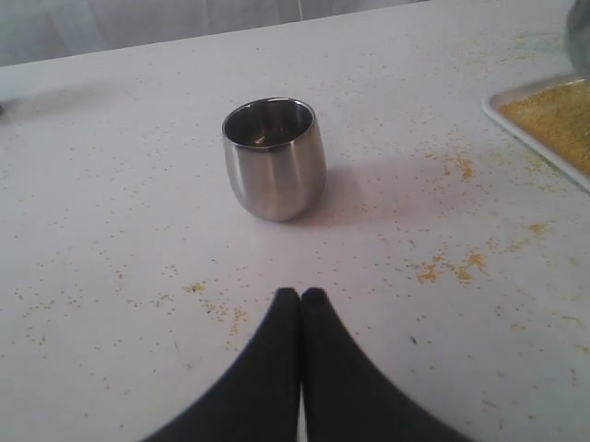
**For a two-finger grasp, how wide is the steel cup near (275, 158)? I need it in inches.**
2.8 in.

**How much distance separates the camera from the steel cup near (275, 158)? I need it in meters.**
0.305 m.

